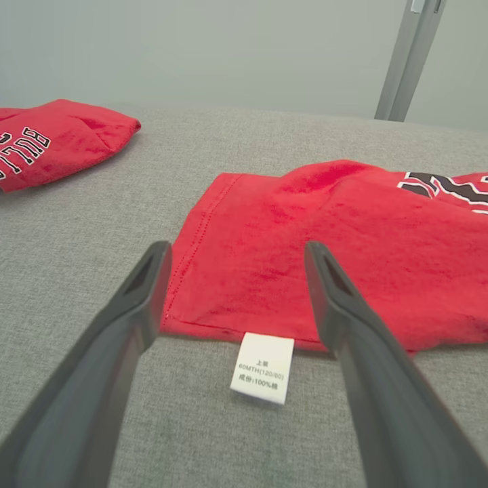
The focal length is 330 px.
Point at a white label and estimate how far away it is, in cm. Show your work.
Position in the image: (262, 367)
Edges: (256, 398), (267, 336)
Apparent size = √((267 - 256)² + (398 - 336)²) = 63 px
Physical size ≈ 3.0 cm
Distance = focal length · physical size / apparent size = 330 · 3.0 / 63 = 15.7 cm
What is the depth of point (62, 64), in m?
0.76
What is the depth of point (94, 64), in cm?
75.1
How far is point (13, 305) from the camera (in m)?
0.20
